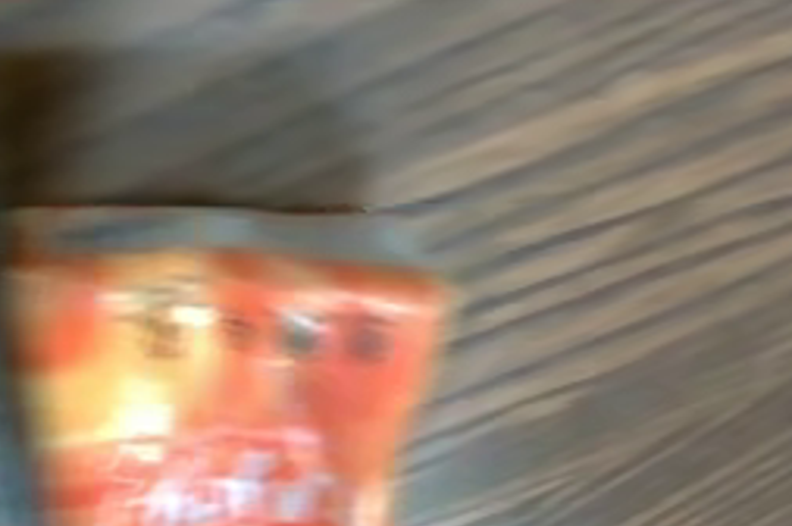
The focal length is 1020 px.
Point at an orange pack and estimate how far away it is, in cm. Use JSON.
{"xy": [223, 330], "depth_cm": 11.7}
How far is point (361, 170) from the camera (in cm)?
14.6
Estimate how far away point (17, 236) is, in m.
0.116
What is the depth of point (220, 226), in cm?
13.0
